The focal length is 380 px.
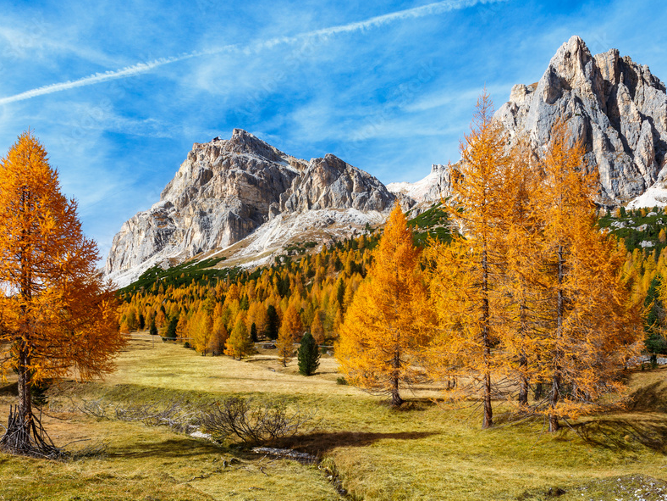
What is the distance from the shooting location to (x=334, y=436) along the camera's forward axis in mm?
21189

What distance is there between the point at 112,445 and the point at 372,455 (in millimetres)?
11478

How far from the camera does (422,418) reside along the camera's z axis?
24.1 m

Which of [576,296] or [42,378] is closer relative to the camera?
[42,378]

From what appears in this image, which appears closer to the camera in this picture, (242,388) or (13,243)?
(13,243)

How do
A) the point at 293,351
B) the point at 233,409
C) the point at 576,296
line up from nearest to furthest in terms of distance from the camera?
the point at 576,296, the point at 233,409, the point at 293,351

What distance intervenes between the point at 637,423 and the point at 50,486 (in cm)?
2274

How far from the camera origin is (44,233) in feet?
48.2

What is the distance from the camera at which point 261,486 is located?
13.7m

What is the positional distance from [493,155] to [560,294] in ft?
23.5

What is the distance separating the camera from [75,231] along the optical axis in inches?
625

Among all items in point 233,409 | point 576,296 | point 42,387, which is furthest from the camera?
point 42,387

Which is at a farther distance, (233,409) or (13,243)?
(233,409)

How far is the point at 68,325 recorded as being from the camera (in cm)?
1514

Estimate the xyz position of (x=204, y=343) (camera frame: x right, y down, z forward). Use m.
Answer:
(-22.38, 16.18, 66.86)

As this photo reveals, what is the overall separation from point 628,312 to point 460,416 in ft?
40.4

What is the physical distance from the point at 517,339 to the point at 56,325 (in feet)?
62.0

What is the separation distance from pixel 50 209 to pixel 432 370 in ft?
60.8

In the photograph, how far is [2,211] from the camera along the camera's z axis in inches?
562

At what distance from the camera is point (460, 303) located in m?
18.7

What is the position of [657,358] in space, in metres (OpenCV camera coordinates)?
(51.11, 16.97, 61.06)

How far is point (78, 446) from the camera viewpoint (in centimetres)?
1623

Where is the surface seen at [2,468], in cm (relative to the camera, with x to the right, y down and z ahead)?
(-1004, 660, 1171)
